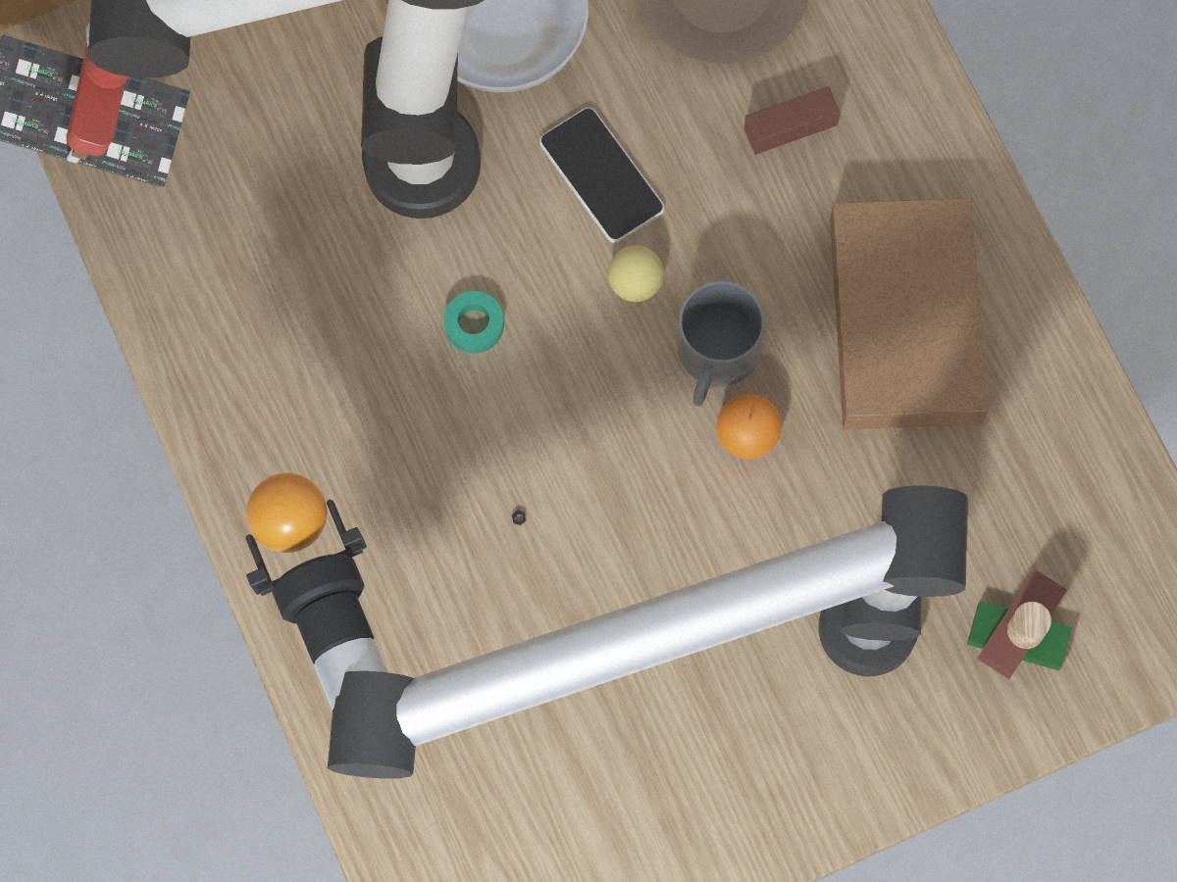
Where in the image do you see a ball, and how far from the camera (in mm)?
(636, 273), 2744 mm

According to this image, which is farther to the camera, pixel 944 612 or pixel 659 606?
pixel 944 612

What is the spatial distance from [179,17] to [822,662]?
872 millimetres

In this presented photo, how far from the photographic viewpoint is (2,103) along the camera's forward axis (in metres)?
2.667

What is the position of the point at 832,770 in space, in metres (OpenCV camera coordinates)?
(0.235, 0.318, 2.658)

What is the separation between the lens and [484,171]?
2.837 m

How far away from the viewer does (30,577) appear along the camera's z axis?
145.77 inches

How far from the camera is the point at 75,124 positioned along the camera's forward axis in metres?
2.588

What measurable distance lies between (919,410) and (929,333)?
8.0 centimetres

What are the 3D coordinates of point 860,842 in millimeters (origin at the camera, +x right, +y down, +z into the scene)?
(261, 384, 2638)

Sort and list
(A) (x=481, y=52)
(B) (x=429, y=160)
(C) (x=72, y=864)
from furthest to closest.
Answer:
(C) (x=72, y=864) > (A) (x=481, y=52) > (B) (x=429, y=160)

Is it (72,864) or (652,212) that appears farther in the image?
(72,864)

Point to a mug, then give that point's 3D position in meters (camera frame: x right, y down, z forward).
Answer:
[720, 335], at (0.133, -0.106, 2.779)

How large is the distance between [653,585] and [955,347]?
38.1cm

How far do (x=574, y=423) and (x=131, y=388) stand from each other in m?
1.186

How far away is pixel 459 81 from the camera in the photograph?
2.811 meters

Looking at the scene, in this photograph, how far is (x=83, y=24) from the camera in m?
2.890

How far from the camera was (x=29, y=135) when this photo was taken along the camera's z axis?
2.678 m

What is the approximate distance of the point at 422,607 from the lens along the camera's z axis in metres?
2.709
